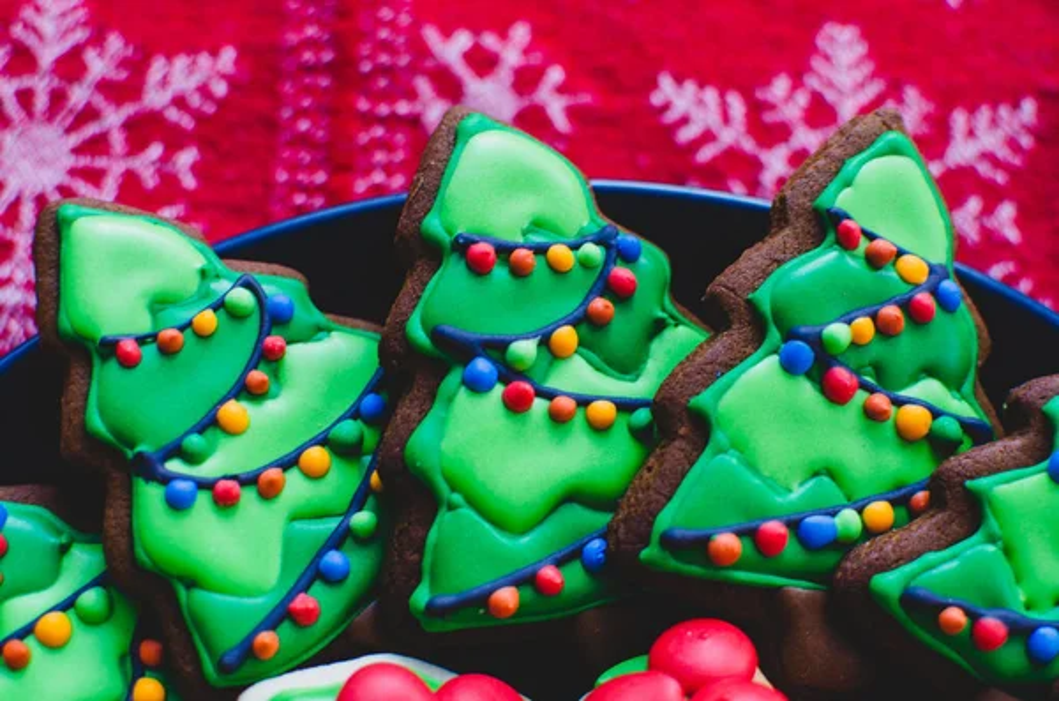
Q1. Give me the range from the camera to the christmas tree cookie at (x=516, y=380).
A1. 325 mm.

Q2. Let me check the distance from the red candy ball at (x=703, y=654) to the gingerbread cookie at (x=816, y=391).
A2. 49 mm.

Q3. Along the viewing direction, how far away is the red candy ball at (x=703, y=654)?
A3. 310 mm.

Q4. Find the depth of the gingerbread cookie at (x=816, y=391).
A4. 322 mm.

Q5. Pixel (x=807, y=9) is it farther from camera than pixel (x=879, y=246)? Reply YES or NO.
A5. YES.

Q6. Where along the depth axis is pixel (x=638, y=154), counting from the camera?
A6. 421 mm.

